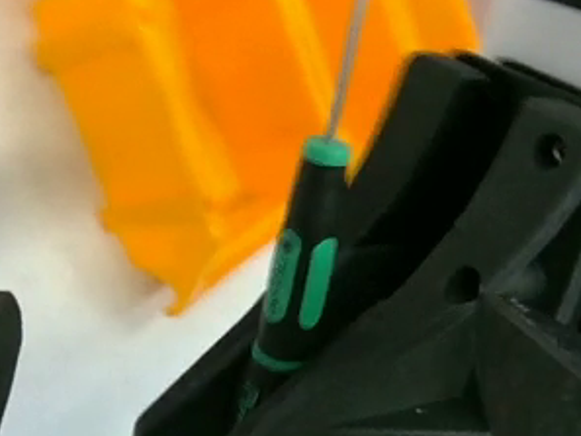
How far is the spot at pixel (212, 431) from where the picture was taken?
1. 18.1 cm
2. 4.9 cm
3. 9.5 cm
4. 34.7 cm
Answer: 1
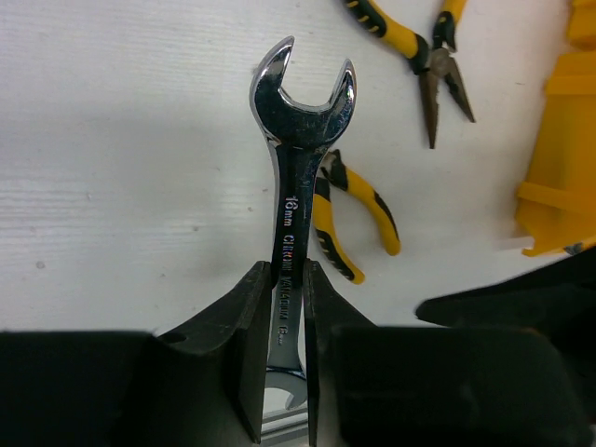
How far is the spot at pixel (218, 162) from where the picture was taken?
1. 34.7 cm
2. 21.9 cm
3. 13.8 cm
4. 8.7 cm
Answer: 2
